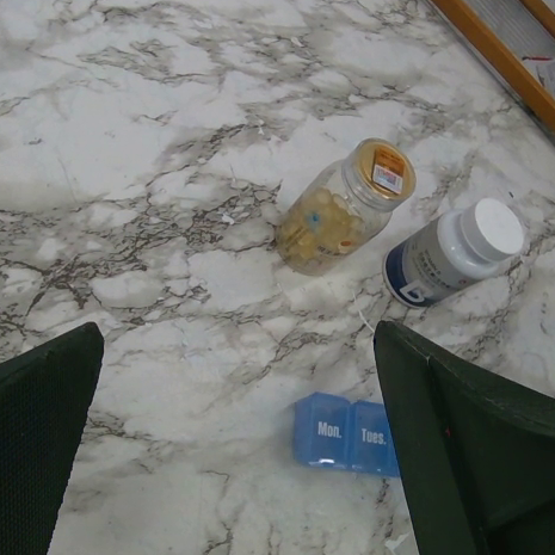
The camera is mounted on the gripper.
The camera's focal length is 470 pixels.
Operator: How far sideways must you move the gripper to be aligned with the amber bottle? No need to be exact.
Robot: My estimate is 2 inches right.
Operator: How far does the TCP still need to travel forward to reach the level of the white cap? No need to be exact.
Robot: The white cap is 5 inches ahead.
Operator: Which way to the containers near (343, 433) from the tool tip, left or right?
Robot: Right, no doubt.
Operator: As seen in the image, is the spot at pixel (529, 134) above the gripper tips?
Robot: Yes.
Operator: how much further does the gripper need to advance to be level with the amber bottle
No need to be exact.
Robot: Looks like 4 inches.
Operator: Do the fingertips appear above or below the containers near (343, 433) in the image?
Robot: The fingertips appear above the containers near (343, 433) in the image.
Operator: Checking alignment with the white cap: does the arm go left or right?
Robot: The answer is right.
